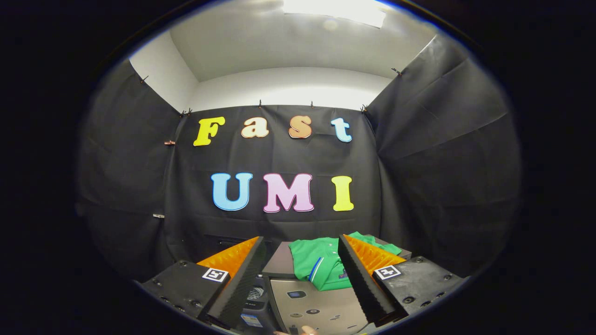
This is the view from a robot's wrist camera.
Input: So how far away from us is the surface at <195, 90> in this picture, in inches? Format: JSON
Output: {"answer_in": 62.4}
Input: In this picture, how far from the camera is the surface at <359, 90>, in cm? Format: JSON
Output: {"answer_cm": 159.5}
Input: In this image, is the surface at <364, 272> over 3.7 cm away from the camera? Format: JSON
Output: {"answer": true}
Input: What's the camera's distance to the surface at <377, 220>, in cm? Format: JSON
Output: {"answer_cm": 99.4}
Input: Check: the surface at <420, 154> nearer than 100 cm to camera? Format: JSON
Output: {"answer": true}
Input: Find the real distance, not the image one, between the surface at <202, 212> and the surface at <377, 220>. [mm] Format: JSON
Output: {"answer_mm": 1298}
